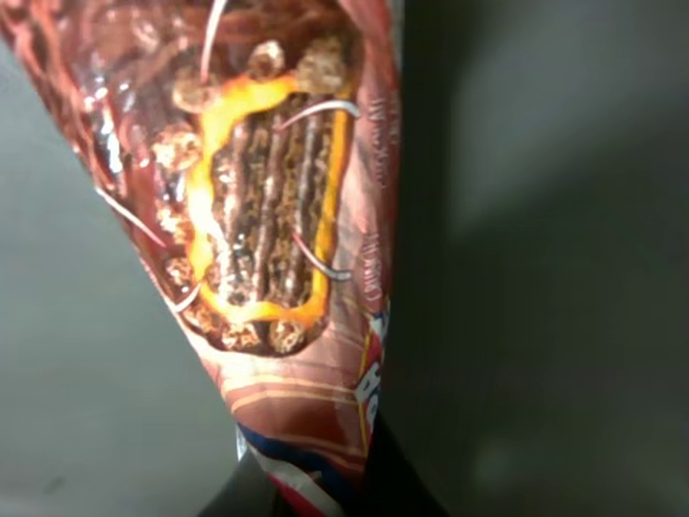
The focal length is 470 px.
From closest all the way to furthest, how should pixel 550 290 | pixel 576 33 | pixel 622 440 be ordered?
pixel 576 33 < pixel 550 290 < pixel 622 440

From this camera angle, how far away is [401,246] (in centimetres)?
11.6

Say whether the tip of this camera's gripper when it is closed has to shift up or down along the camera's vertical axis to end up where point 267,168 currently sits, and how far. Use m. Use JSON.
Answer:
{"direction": "up", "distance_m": 0.046}

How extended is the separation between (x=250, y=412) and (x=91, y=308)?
2.77 inches

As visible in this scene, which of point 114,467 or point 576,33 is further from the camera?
point 114,467

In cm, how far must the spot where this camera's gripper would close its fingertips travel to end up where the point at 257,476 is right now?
3.3

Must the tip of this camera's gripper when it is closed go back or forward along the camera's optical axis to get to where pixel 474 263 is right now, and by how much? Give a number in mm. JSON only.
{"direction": "forward", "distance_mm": 25}

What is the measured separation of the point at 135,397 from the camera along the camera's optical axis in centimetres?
12.5

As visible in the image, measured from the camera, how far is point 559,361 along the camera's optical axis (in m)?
0.133

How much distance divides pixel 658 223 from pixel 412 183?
2.44 inches

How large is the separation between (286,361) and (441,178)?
65 mm

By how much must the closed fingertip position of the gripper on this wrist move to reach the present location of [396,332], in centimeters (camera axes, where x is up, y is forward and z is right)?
(1.4, 3.2, 2.1)

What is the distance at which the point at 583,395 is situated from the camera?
0.140 meters

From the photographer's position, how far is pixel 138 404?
12.6 cm

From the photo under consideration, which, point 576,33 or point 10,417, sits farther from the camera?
point 10,417

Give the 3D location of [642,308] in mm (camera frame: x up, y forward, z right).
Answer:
(-13, 127, 79)

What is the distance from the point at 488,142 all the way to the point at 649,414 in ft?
0.331

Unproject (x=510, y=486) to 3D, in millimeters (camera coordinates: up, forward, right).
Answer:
(-75, 156, 54)

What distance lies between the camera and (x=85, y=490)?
0.452 feet

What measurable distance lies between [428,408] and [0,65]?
0.135 meters

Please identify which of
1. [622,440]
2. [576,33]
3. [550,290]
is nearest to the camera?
[576,33]

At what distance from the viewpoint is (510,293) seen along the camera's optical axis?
123 mm

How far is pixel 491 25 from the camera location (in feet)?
0.323

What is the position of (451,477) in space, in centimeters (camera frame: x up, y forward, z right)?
(-7.1, 15.3, 3.4)

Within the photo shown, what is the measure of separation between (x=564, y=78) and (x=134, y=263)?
107 millimetres

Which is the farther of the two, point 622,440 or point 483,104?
point 622,440

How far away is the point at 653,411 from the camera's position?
144 mm
